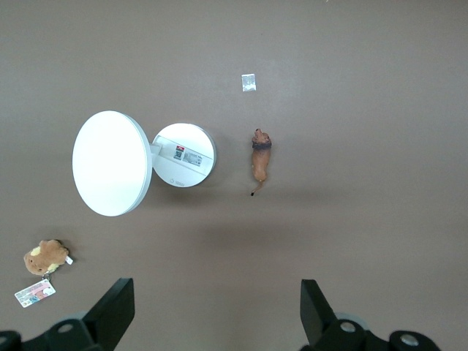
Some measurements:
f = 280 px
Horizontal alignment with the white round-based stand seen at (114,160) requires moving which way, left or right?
left
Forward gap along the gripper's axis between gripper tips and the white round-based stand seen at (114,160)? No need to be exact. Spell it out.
six inches
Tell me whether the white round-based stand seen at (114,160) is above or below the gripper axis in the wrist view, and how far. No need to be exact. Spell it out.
up three inches
